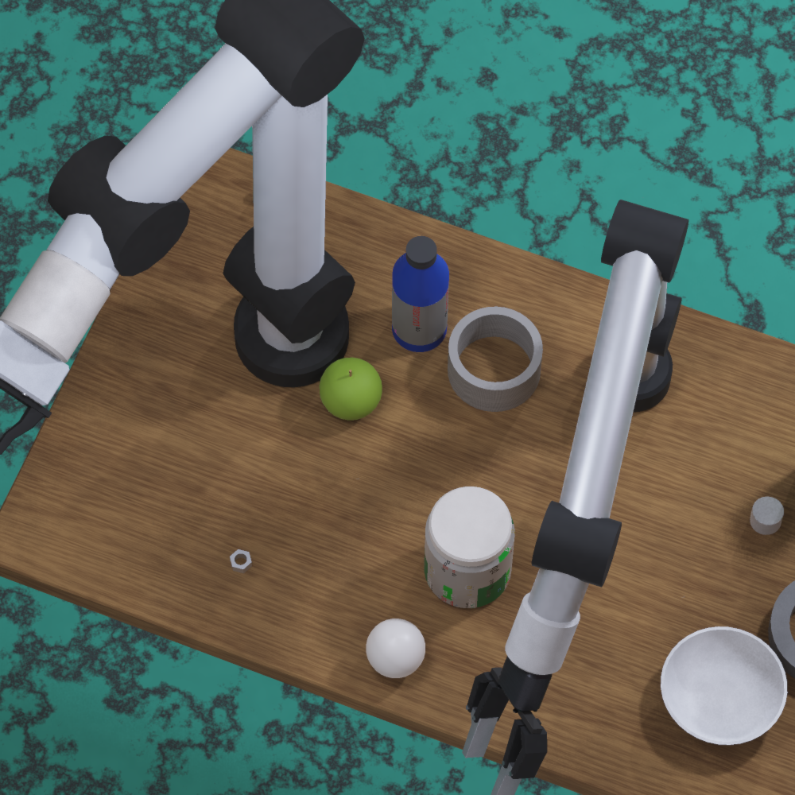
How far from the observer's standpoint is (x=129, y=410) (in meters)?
3.27

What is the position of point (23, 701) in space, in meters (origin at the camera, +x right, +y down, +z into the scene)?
(-0.471, 0.383, 4.131)

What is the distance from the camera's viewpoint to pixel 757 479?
3242 millimetres

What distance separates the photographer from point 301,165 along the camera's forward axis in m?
2.96

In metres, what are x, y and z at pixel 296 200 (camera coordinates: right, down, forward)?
(-0.092, -0.180, 3.007)

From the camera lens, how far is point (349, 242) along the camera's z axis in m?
3.36

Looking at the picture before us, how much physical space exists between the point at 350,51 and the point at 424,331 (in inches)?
19.89

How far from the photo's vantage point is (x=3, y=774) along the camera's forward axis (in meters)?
4.09

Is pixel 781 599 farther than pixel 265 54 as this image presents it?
Yes

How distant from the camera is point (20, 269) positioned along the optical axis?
173.59 inches

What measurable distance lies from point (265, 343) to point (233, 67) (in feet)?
1.64

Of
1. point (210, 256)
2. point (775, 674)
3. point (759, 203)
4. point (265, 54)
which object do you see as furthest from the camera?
point (759, 203)

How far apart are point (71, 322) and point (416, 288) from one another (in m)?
0.41

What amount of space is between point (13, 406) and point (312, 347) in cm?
113.3

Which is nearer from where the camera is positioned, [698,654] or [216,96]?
[216,96]

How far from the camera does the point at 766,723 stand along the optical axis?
310.3 cm

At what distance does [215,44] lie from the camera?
4571 millimetres
